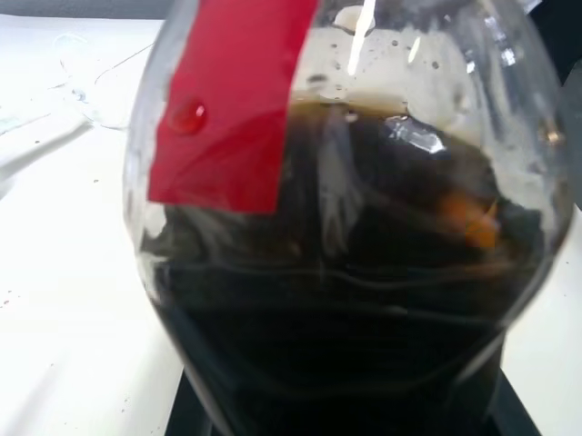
whether the point at (99, 302) is farther from the viewer than the point at (66, 132)
True or false? -> False.
At what distance from the camera does the point at (426, 376) appear? Answer in a sentence. -> The distance between the lens and the point at (426, 376) is 6 centimetres.
How far into the scene is the point at (110, 155), counting from the camera? Answer in a sentence. -> The estimated depth of the point at (110, 155) from the camera is 24 centimetres.
Report the depth value at the point at (88, 158). Answer in a sentence. -> By my estimate, the point at (88, 158) is 24 centimetres from the camera.
For the point at (510, 391) and the point at (119, 126), which is farther from the camera? Answer in a sentence. -> As for the point at (510, 391) and the point at (119, 126), the farther away is the point at (119, 126).
